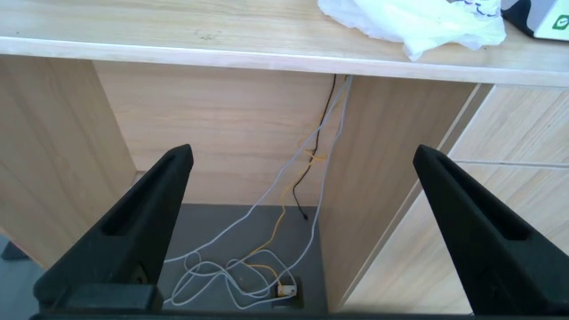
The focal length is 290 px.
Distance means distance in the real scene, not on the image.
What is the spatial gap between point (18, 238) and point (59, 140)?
0.775 ft

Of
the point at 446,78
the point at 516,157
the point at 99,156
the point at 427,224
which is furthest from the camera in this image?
the point at 99,156

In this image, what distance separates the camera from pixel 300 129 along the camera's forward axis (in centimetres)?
100.9

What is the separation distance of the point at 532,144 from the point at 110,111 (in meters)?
1.054

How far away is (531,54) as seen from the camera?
0.361 metres

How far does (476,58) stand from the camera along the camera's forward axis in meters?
0.333

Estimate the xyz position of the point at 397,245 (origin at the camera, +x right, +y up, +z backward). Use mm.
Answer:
(236, -170, -615)

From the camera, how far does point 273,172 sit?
1.166m

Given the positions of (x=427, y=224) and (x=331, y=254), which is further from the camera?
(x=331, y=254)

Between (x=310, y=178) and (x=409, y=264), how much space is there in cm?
55.9

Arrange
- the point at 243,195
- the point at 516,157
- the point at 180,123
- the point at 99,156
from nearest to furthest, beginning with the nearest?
1. the point at 516,157
2. the point at 99,156
3. the point at 180,123
4. the point at 243,195

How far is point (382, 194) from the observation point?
630mm

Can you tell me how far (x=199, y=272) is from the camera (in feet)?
3.648

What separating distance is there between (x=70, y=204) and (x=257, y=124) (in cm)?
57.0

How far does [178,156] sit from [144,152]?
105.3 centimetres

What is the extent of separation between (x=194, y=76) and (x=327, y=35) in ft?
2.019

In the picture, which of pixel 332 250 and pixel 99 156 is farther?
pixel 332 250

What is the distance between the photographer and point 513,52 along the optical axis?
0.361 m

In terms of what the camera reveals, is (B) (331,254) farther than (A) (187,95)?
Yes

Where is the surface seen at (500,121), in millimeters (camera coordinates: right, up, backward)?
(279, 56, -378)

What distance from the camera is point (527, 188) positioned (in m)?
0.476

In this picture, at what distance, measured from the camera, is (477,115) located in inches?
14.62

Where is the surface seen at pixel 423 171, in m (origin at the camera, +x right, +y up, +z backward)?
(0.070, -0.003, -0.149)
